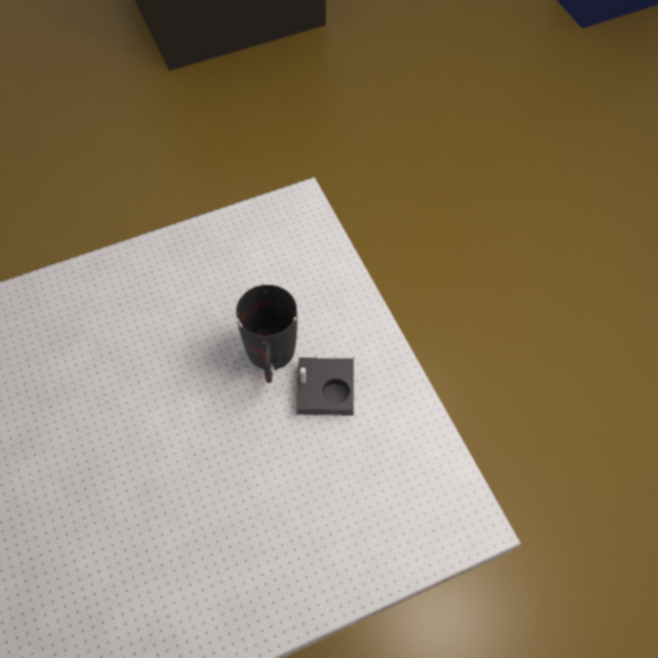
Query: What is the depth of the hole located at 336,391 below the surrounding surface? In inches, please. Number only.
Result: 0.7
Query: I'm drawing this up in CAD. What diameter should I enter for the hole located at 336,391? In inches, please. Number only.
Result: 1.6
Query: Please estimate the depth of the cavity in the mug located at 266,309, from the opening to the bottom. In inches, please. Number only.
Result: 4.4
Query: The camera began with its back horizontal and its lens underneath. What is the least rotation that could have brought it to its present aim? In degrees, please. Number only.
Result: 30
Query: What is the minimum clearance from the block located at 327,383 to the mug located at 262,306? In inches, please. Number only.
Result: 0.4
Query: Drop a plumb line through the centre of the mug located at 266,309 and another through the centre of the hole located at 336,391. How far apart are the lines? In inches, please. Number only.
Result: 5.1
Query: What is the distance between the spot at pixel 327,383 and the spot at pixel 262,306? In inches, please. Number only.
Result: 6.1
